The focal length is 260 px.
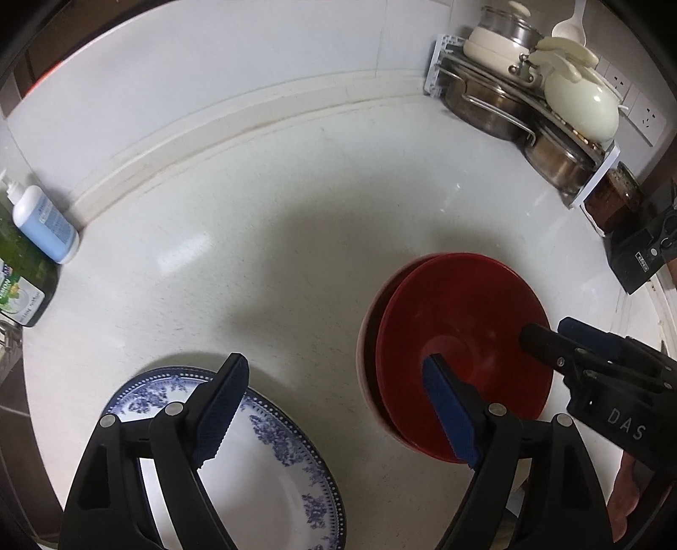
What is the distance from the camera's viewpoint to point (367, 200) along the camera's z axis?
0.270 meters

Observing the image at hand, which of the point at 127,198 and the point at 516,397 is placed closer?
the point at 516,397

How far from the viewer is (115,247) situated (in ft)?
0.765

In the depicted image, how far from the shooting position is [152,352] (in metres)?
0.186

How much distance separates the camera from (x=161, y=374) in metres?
0.156

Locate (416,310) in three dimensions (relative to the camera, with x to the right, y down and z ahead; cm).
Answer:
(5.0, 1.4, 15.4)

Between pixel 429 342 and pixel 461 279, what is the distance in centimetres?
4.7

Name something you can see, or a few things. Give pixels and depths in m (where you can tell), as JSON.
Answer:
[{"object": "dark jar", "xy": [613, 198]}, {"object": "green soap bottle", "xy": [21, 275]}, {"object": "red bowl", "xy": [460, 338], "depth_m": 0.166}, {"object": "blue bottle", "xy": [44, 224]}, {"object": "blue-and-white patterned plate", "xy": [271, 456], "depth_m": 0.143}, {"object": "black box", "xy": [643, 250]}]

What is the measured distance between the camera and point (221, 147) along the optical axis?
312mm

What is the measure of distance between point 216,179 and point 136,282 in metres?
0.158

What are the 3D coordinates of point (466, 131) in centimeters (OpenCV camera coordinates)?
(24.3, -29.0, 37.5)

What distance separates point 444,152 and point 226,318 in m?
0.365

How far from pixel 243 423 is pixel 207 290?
0.122 meters

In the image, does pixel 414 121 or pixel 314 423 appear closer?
pixel 314 423

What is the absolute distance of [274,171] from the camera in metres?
0.287

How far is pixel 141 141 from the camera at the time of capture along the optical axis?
241 millimetres

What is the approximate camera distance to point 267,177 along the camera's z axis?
28.2 centimetres

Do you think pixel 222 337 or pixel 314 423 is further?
pixel 222 337
